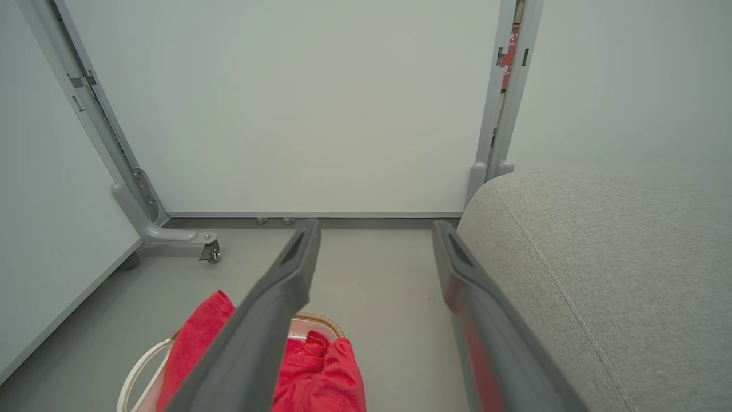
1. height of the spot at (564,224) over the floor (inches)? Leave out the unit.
13.4
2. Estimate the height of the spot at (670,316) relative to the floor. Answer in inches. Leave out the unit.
13.6
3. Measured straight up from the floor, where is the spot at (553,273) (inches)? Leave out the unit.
12.7
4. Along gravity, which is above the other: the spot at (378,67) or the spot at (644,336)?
spot at (378,67)
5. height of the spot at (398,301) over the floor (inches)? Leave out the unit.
0.0
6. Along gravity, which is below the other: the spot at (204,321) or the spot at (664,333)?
spot at (204,321)
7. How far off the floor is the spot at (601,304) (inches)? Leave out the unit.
13.1
